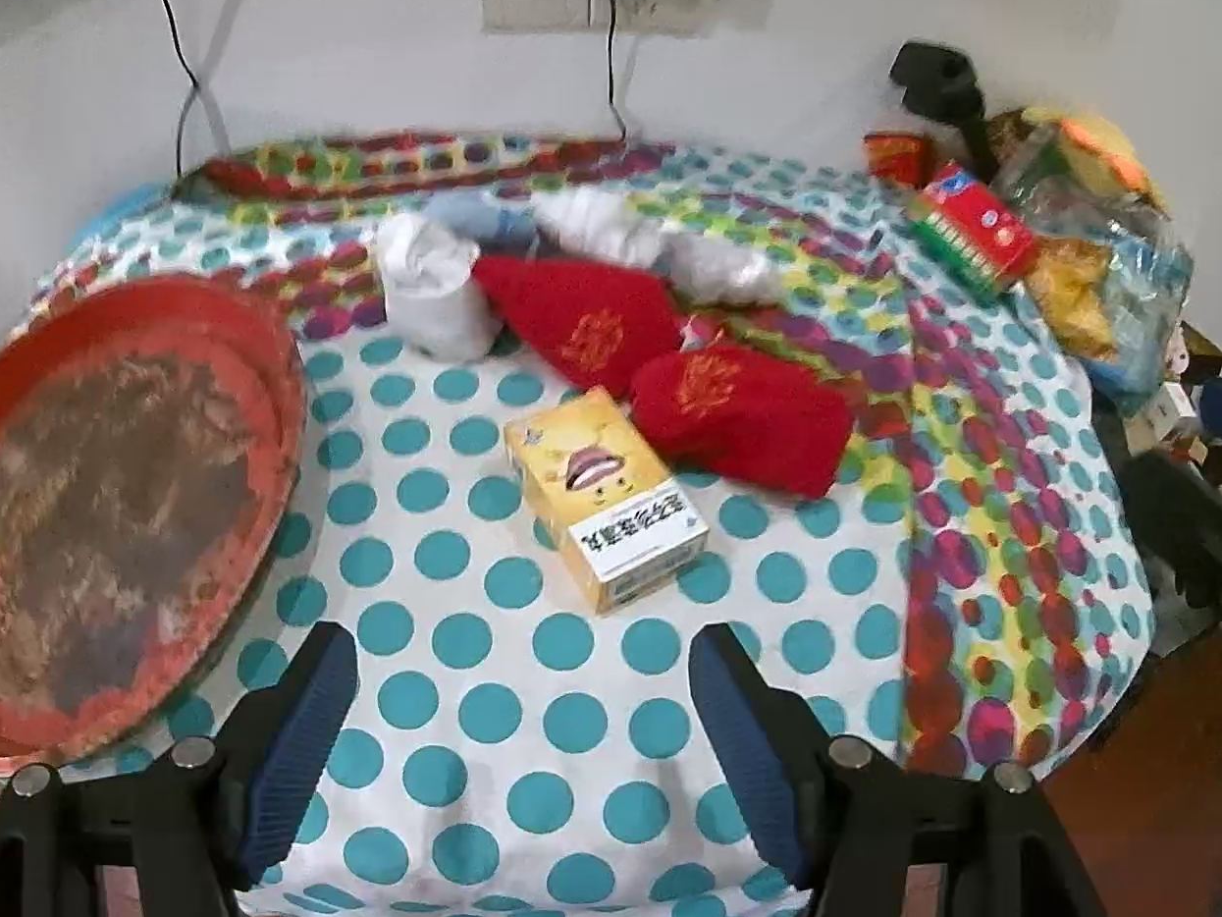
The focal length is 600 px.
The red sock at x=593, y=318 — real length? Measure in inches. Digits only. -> 3.6
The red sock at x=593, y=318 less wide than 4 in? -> yes
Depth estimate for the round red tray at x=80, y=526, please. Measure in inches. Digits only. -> 10.5
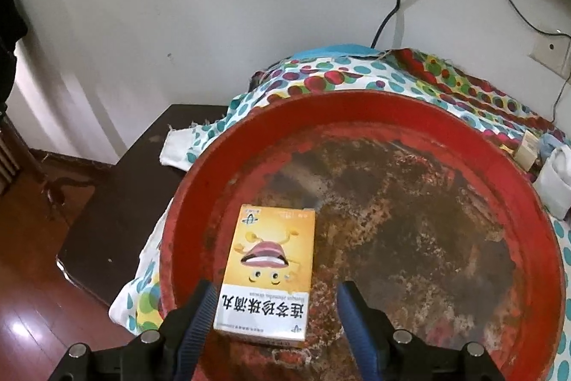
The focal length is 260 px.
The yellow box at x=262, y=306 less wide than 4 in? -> yes
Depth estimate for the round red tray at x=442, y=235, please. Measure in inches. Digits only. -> 7.2
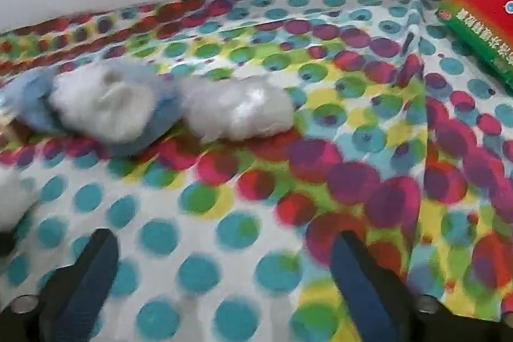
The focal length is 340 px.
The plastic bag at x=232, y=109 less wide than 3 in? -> yes
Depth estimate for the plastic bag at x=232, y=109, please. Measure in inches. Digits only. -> 8.2
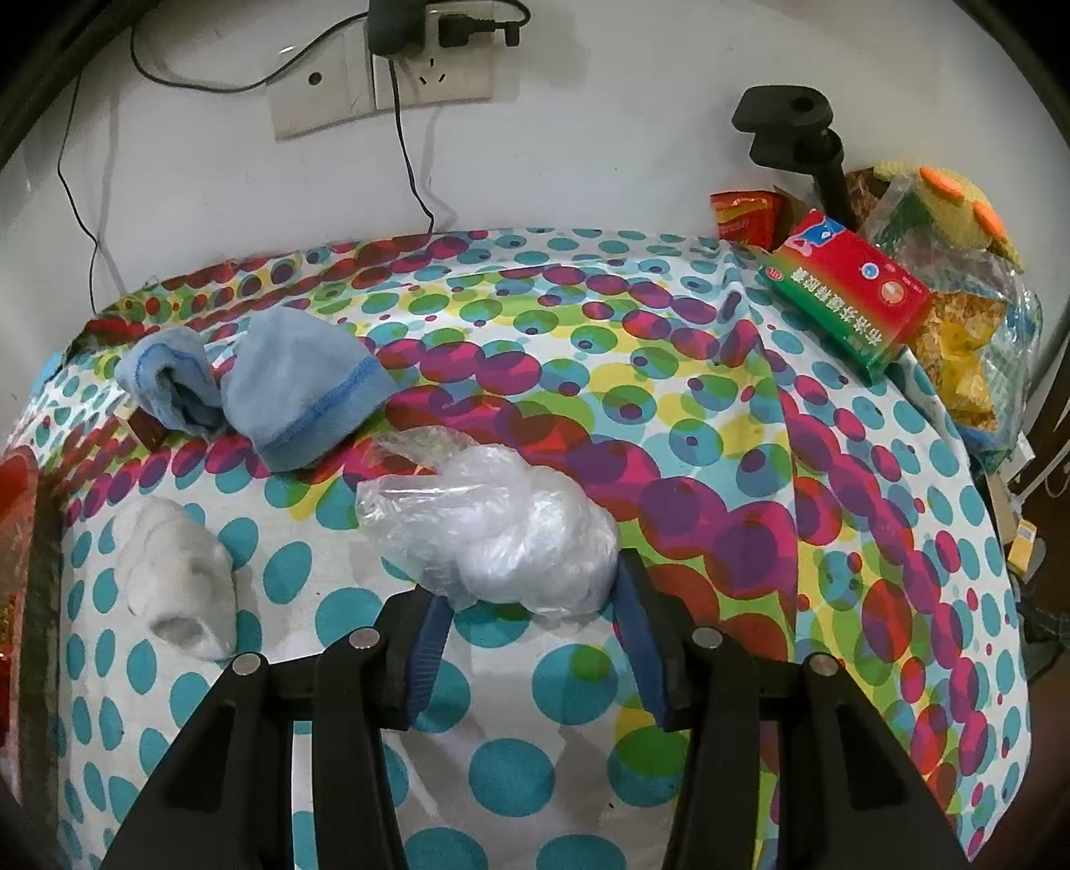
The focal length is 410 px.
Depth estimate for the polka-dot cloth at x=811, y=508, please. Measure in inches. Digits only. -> 5.4
